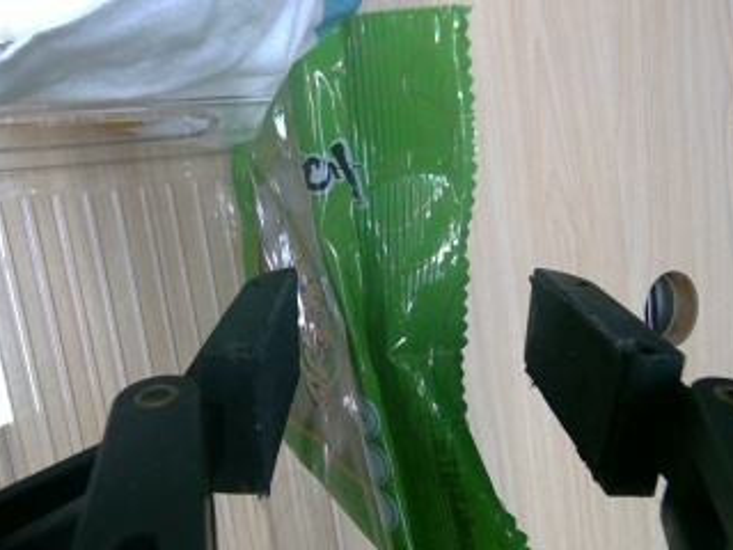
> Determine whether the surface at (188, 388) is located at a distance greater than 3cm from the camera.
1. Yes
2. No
1
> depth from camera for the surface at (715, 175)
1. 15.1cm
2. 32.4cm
2
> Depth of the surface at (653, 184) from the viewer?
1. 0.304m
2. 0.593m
1
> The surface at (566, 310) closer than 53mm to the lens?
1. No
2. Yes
1
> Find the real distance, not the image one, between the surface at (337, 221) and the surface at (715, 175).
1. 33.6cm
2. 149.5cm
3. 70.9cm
1
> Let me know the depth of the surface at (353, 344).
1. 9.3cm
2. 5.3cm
1
